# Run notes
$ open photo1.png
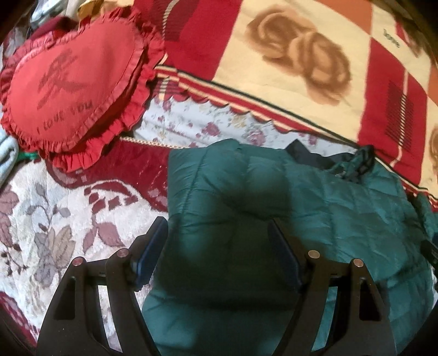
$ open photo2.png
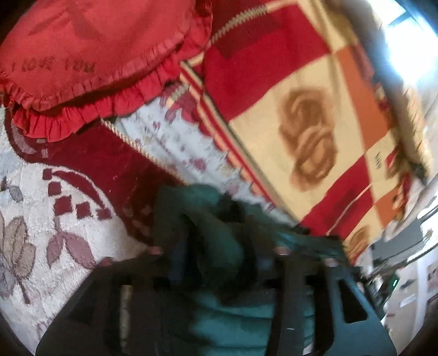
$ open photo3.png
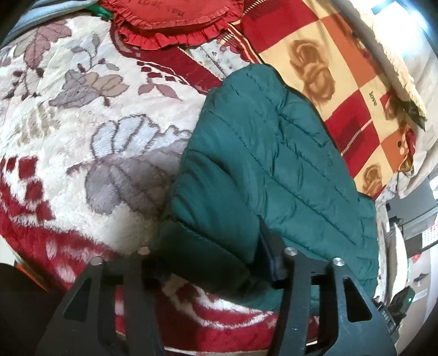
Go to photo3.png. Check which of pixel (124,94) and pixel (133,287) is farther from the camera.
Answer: Pixel (124,94).
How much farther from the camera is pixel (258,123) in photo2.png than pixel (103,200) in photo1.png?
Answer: 42 mm.
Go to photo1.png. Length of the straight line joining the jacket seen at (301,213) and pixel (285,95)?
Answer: 193 mm.
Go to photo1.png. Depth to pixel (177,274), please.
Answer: 115 mm.
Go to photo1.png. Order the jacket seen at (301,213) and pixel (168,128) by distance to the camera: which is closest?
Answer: The jacket seen at (301,213).
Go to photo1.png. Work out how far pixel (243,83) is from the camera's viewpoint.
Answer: 239 mm.
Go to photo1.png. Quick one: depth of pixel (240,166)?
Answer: 184 mm.
